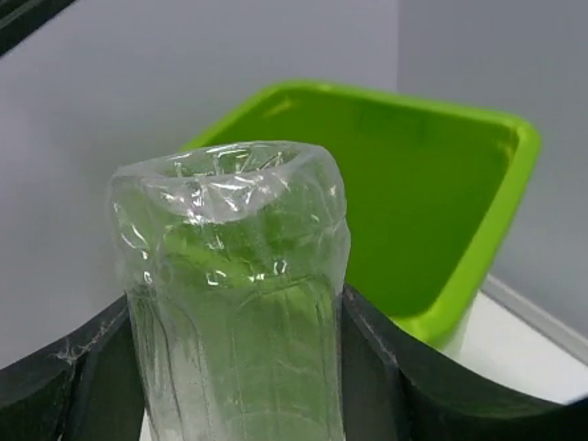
For the spot at (146, 105) versus the spot at (523, 360), the deeper object is the spot at (523, 360).
For the spot at (240, 28) versus the spot at (249, 375), the deeper object is the spot at (240, 28).
From where the picture was taken, the spot at (204, 50) is about 628 mm away.
In this image, the depth of the spot at (150, 111) is roughly 626 mm.
